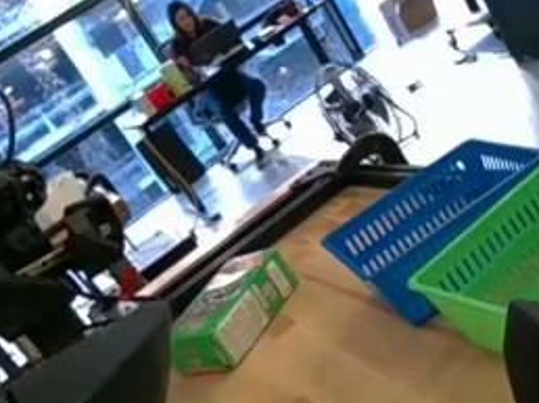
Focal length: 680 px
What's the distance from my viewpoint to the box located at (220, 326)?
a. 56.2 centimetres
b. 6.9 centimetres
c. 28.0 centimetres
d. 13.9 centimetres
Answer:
a
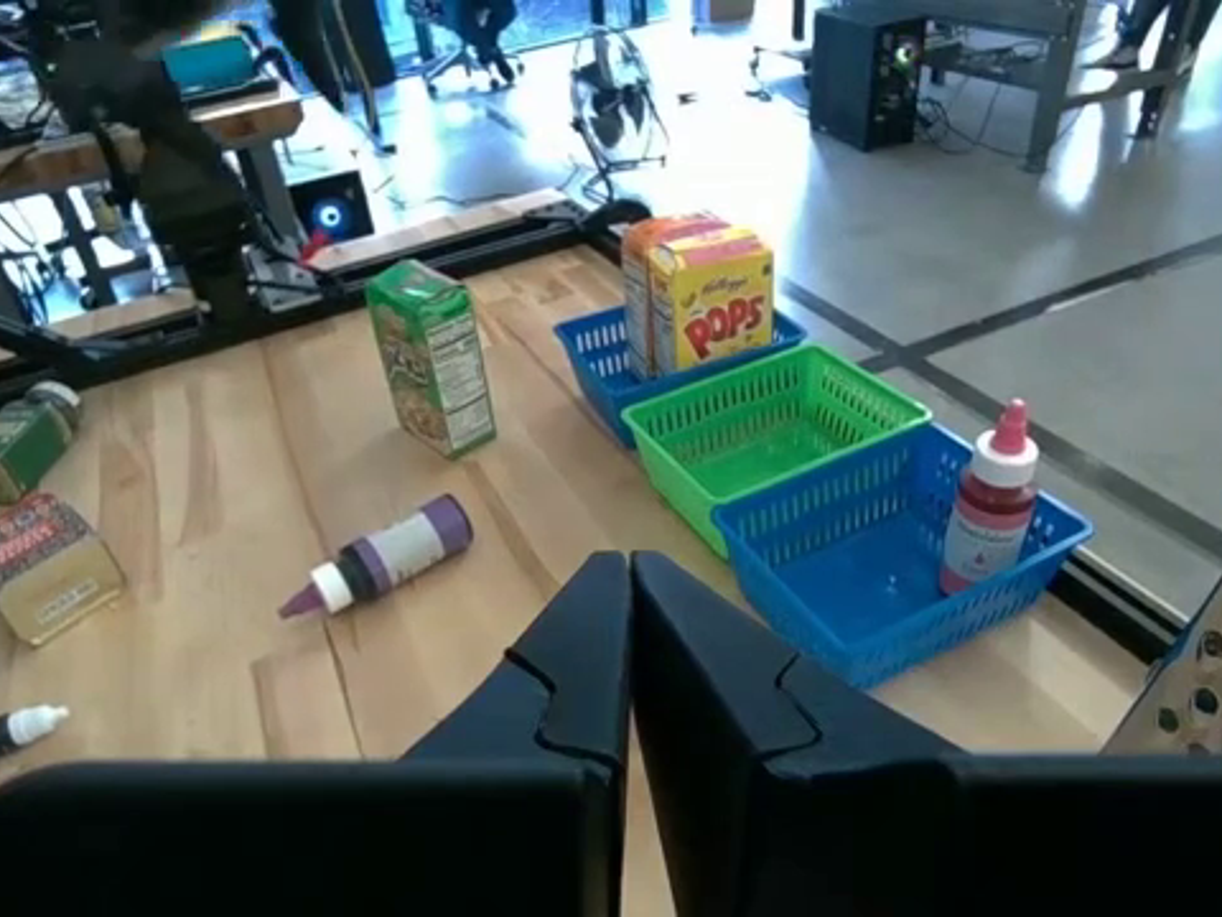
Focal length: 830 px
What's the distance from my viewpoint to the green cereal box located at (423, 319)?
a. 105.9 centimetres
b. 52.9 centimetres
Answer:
b
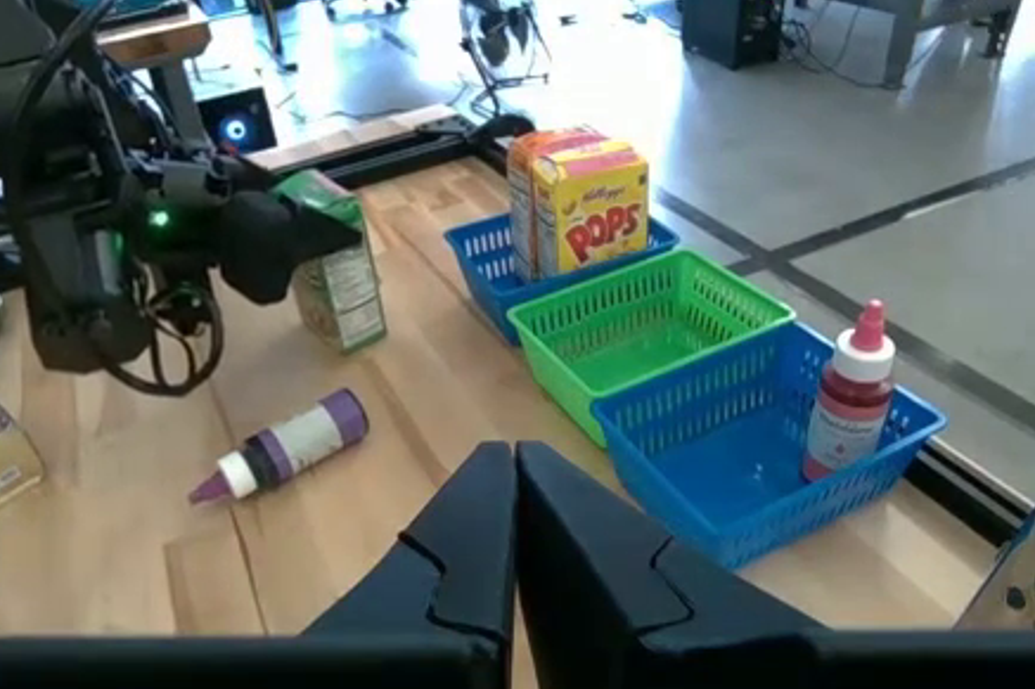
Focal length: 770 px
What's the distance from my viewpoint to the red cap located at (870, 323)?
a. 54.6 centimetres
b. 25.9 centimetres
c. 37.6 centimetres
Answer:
c
